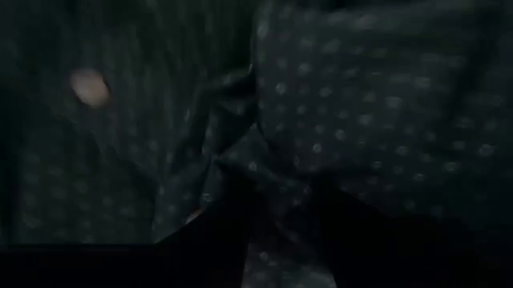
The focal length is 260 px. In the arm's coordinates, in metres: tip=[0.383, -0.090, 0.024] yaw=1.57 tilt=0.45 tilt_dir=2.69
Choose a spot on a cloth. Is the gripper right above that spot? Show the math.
Cloth: pixel (280, 192)
Spot straight below the gripper: (282, 189)
Error right in the image ≈ -0.003 m
Error up in the image ≈ -0.001 m
Image right, in the arm's axes = (cos(yaw), sin(yaw)) = (cos(1.57), sin(1.57)) = (0.001, 1.000)
Image up, in the arm's axes = (-sin(yaw), cos(yaw)) = (-1.000, 0.001)
Move = error right × image right + error up × image up = -0.003 × (0.001, 1.000) + (-0.001) × (-1.000, 0.001) = (0.001, -0.003) m
New position = tip + move = (0.383, -0.090) + (0.001, -0.003) = (0.384, -0.093) m
Distance to move = √(0.001² + (-0.003)²) = 0.003 m
Lined up (within 0.02 m)? 0.003 < 0.02, so yes
